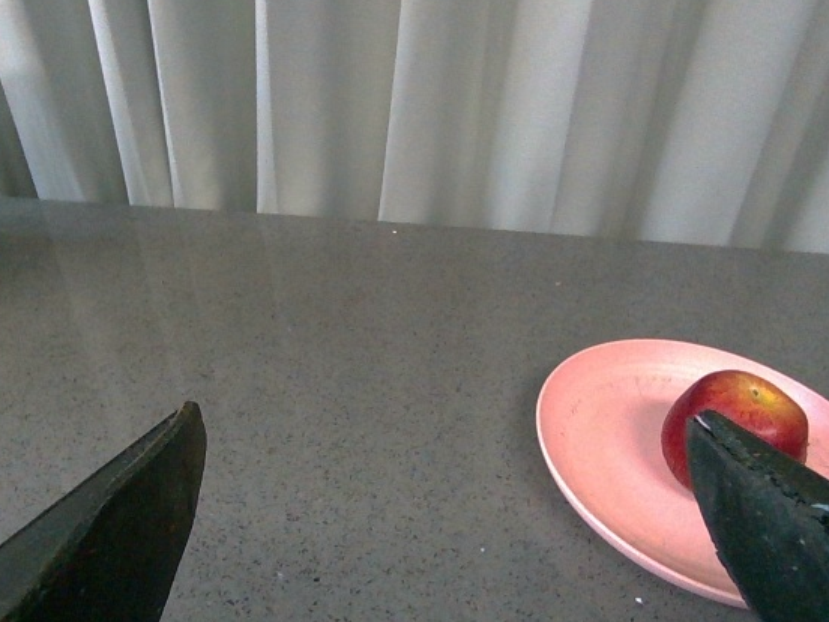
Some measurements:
**Need to know: does aligning with the apple located at x=741, y=407 require a leftward move of the jaws?**
No

**depth from camera for the apple located at x=741, y=407
I need it in centimetres.**
Around 35.7cm

